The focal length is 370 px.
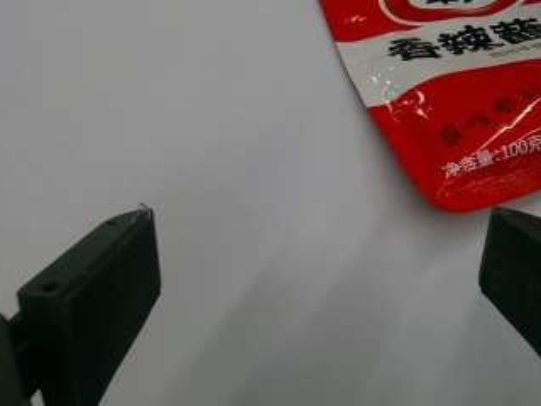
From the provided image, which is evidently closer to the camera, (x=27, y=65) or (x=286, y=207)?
(x=286, y=207)

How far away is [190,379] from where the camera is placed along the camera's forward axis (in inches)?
4.92

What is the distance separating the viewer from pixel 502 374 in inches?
4.42

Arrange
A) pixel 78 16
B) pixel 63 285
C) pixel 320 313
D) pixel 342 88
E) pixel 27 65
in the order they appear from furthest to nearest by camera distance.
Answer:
pixel 78 16
pixel 27 65
pixel 342 88
pixel 320 313
pixel 63 285

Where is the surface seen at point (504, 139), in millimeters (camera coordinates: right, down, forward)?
(87, -24, 133)

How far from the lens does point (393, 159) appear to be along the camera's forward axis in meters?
0.160

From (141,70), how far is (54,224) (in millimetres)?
103

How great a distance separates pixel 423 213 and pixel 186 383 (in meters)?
0.108

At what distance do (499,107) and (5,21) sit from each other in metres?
0.321

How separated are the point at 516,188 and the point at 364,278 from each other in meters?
0.066

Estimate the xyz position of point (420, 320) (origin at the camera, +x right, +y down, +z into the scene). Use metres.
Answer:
(0.051, 0.040, 0.124)

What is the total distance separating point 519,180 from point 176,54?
0.190 m

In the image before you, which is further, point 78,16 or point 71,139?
point 78,16

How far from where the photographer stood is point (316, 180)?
16.0cm

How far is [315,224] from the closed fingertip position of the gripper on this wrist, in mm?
36

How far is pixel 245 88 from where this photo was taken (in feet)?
0.643

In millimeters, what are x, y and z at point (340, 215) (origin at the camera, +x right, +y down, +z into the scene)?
(29, 5, 149)

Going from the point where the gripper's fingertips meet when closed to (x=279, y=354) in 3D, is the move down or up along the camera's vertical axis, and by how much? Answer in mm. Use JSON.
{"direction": "down", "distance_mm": 44}

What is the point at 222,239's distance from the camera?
0.151m

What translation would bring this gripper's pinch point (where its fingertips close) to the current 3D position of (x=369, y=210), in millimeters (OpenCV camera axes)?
(28, -4, 35)

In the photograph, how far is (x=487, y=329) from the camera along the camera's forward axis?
119 mm

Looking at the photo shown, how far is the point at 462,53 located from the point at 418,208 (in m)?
0.090

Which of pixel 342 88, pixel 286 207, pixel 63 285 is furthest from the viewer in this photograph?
pixel 342 88

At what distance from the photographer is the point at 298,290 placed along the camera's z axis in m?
0.136

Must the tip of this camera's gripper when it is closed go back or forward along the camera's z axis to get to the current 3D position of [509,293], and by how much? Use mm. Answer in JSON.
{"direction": "back", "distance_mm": 30}

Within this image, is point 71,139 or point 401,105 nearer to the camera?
point 401,105

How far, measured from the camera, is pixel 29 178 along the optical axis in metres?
0.184
